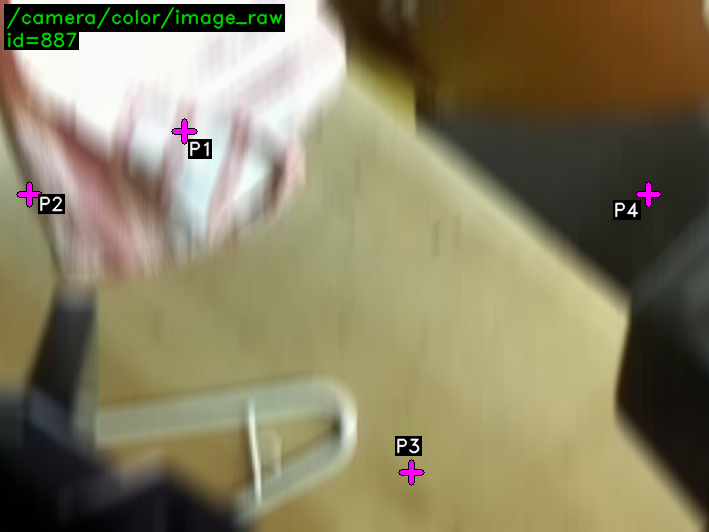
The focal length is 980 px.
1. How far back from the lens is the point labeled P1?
0.468 m
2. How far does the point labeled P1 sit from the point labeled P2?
0.098 m
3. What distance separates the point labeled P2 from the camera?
0.498 m
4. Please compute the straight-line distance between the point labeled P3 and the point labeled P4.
0.870 m
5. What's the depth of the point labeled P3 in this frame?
0.563 m
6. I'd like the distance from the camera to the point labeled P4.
1.339 m
